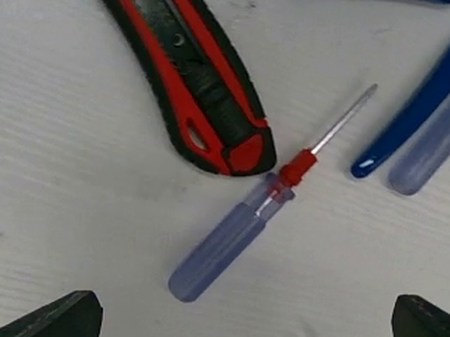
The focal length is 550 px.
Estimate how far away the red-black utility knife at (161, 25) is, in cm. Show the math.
Actual size ≈ 3.2 cm
Edges: (130, 44), (204, 1)
Apparent size = √((204 - 130)² + (44 - 1)²) = 86 px
Depth = focal length × actual size / apparent size = 550 × 3.2 / 86 = 20.5 cm
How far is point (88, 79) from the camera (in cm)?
21.6
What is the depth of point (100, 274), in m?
0.24
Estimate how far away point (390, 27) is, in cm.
24.1
